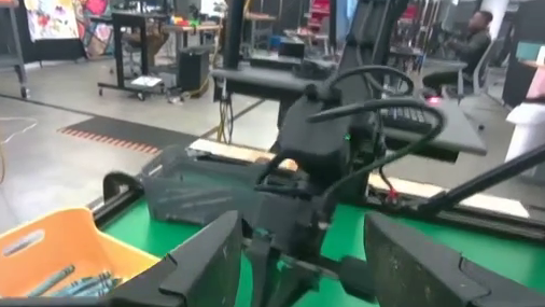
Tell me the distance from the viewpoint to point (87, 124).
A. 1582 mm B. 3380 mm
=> B
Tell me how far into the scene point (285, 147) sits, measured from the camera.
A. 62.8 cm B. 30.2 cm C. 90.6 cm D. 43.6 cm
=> B
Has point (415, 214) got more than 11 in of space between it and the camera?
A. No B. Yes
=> B
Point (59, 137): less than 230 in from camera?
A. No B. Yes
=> B
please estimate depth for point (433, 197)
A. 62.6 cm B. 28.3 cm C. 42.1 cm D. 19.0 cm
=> A
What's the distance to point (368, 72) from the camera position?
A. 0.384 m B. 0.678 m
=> A
